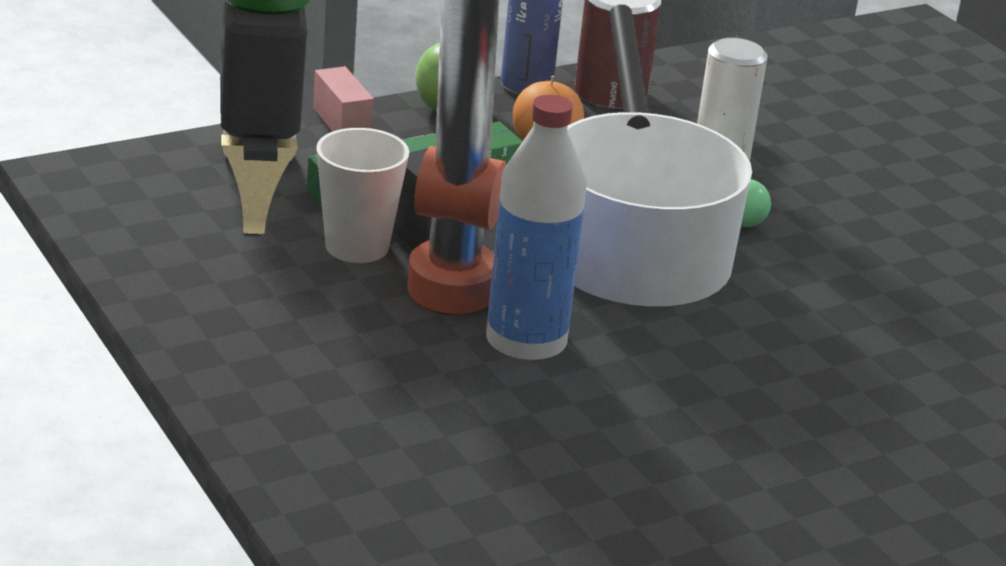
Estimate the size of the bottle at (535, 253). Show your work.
Actual size ≈ 21.6 cm
Endpoints: (523, 358), (554, 95)
Size in the image = √((554 − 523)² + (358 − 95)²) = 265 px
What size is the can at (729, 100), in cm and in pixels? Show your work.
Actual size ≈ 8.8 cm
Endpoints: (723, 135), (740, 38)
Size in the image = √((740 − 723)² + (135 − 38)²) = 98 px
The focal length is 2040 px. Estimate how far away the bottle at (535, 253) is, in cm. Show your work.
Distance = focal length × actual size / size in the image = 2040 × 21.6 / 265 = 166.3 cm
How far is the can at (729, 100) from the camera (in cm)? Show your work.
Distance = focal length × actual size / size in the image = 2040 × 8.8 / 98 = 183.2 cm
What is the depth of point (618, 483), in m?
1.49
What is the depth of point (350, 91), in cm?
189.8
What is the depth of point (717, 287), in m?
1.73
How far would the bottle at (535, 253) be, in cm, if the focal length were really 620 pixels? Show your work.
Distance = focal length × actual size / size in the image = 620 × 21.6 / 265 = 50.5 cm
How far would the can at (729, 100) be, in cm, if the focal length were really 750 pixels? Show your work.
Distance = focal length × actual size / size in the image = 750 × 8.8 / 98 = 67.3 cm
